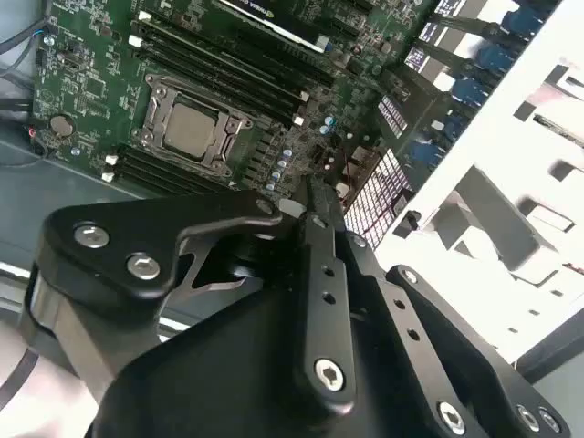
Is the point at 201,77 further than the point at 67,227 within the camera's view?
Yes

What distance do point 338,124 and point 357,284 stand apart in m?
0.253

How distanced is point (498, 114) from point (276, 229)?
0.441 feet

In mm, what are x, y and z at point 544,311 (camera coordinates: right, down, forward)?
(341, 128, 481)

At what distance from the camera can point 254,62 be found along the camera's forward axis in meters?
0.310

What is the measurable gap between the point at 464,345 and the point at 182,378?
0.076m

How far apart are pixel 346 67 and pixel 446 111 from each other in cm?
7.7

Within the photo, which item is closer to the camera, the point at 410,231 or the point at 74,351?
the point at 74,351

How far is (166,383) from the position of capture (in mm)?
58

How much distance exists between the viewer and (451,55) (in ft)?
0.724

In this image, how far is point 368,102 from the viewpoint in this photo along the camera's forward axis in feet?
1.067

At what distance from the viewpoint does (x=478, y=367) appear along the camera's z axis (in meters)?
0.092

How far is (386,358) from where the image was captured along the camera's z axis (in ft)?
0.270

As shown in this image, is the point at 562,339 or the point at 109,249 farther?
the point at 562,339

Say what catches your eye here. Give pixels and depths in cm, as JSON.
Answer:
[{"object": "CPU socket", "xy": [187, 128], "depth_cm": 33.6}]

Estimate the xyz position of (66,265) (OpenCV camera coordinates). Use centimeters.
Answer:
(-4.3, 0.9, 6.8)

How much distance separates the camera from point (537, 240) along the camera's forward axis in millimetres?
256

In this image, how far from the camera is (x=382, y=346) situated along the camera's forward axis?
0.085 metres
